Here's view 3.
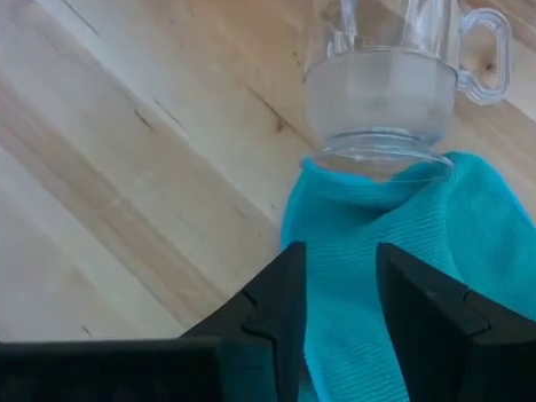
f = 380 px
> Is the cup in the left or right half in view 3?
Right
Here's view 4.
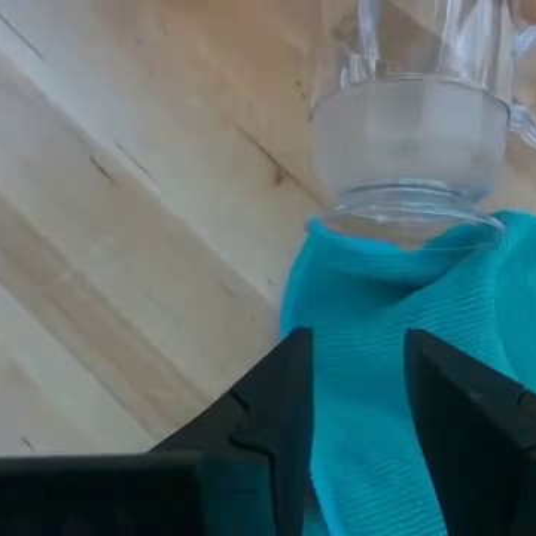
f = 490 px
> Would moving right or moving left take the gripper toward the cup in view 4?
Right
